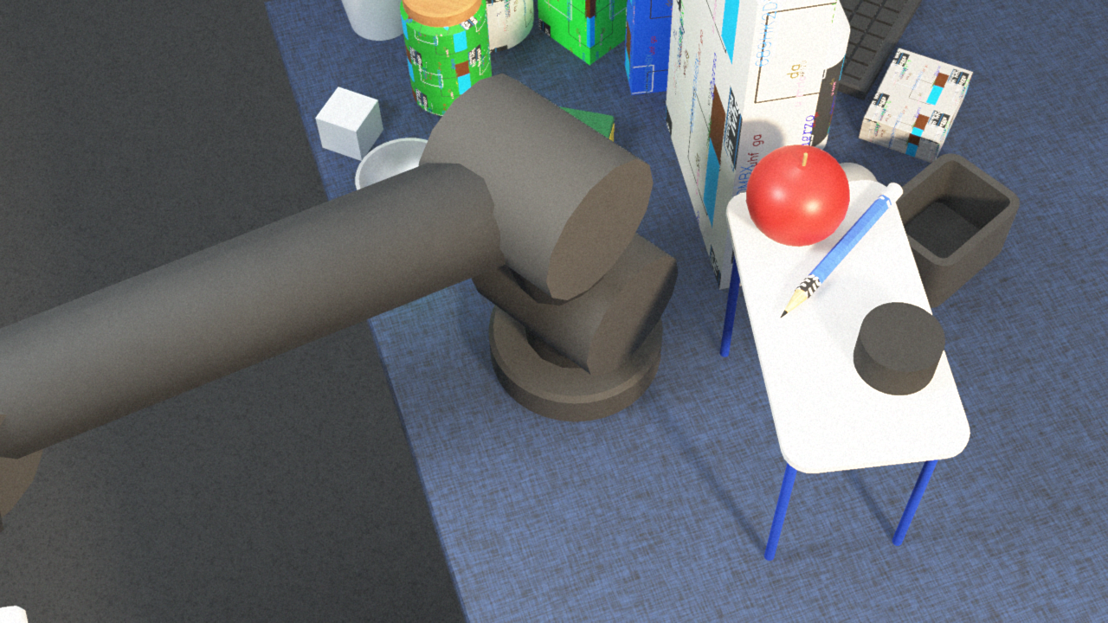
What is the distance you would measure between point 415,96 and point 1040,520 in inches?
24.72

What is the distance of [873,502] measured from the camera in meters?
1.014

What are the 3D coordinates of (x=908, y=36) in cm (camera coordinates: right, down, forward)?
(32.6, -25.3, 128.1)

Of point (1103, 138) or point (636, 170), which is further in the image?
point (1103, 138)

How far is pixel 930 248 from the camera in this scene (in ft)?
3.738

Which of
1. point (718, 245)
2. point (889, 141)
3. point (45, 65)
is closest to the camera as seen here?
point (718, 245)

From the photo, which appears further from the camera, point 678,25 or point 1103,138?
point 1103,138

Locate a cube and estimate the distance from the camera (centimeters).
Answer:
[350, 124], 118.1 centimeters

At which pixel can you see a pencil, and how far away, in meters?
(843,247), 0.919 meters

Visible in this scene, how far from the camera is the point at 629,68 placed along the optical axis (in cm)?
123.7

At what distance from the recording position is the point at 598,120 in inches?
46.61

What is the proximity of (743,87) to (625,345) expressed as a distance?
204mm

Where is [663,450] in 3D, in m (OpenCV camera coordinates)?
(0.082, 0.104, 1.042)

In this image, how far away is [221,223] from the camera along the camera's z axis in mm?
2053

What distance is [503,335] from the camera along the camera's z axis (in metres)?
1.061

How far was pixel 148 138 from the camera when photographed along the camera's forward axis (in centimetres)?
215.2

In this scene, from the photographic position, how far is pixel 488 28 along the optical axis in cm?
124.7

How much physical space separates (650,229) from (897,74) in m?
0.266

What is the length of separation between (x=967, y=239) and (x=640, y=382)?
1.025 ft
